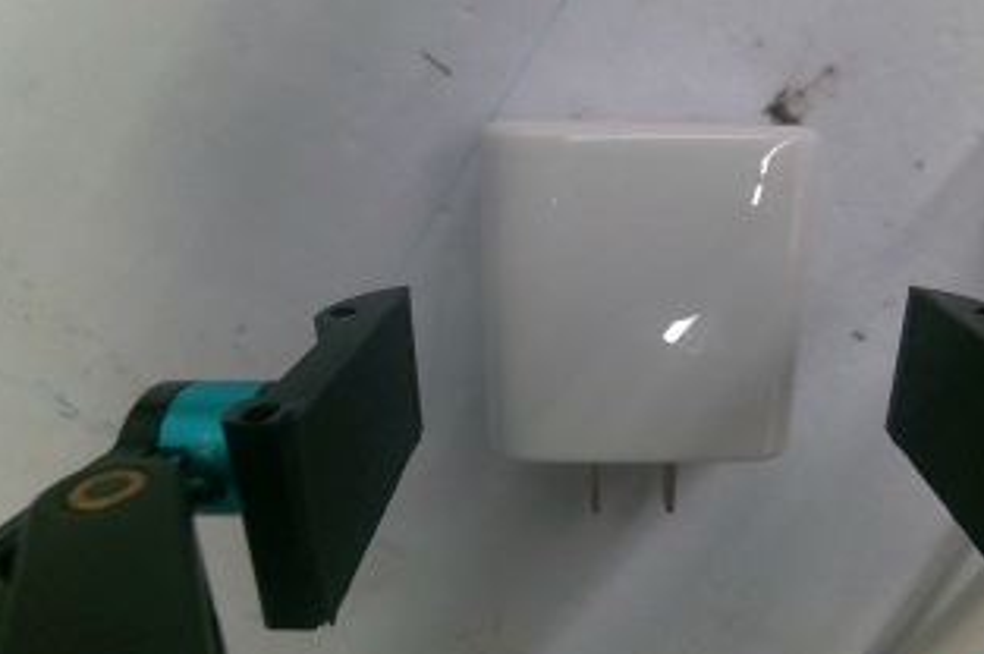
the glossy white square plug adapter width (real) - 0.042 meters
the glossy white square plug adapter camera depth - 0.087 meters
